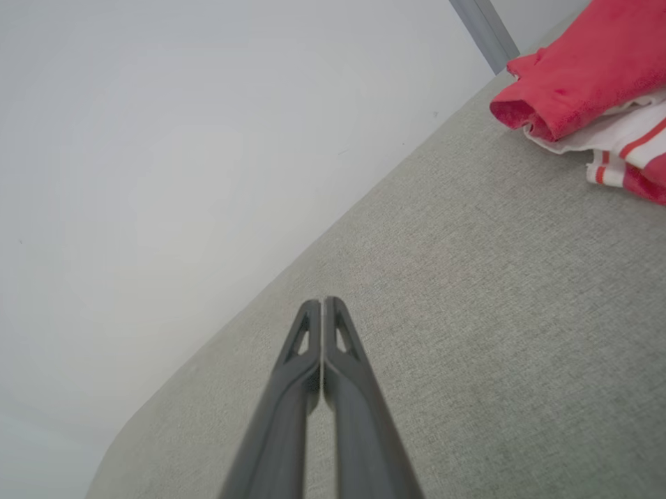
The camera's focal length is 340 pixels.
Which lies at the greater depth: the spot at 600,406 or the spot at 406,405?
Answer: the spot at 406,405
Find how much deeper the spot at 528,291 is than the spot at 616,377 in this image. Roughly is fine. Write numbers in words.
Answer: five centimetres
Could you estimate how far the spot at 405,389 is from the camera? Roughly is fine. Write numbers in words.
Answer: twenty centimetres
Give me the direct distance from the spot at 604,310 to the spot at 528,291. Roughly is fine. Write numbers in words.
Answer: four centimetres
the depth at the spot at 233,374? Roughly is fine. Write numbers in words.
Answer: thirty-five centimetres
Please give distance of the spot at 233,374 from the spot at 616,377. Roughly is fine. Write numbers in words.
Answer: thirty-one centimetres
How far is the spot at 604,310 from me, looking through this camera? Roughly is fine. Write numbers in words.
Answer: sixteen centimetres
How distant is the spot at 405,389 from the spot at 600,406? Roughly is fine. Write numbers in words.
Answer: nine centimetres
